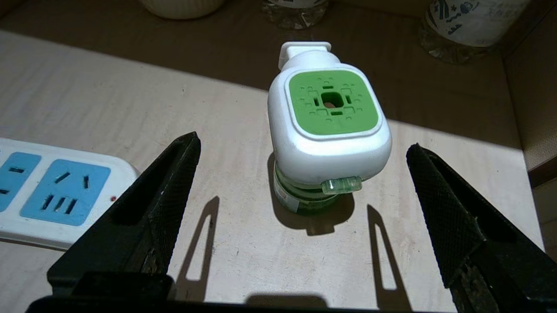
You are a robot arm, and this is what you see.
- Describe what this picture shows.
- A white device with a green top and a green bottle under it stands on a light surface between two black gripper fingers, with a power strip to the left and other containers behind.
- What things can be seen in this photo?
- A white and green device, a power strip, clear bottles, a pale bowl-like object, black gripper fingers
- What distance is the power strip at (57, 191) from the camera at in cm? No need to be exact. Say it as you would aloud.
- fifteen centimetres
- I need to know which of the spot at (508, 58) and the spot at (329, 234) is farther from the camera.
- the spot at (508, 58)
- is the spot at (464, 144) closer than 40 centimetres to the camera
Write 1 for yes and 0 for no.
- 1
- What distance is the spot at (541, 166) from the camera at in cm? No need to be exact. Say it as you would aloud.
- twenty centimetres
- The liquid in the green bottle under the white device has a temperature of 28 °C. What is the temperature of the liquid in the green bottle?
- The liquid in the green bottle is at 28 °C.
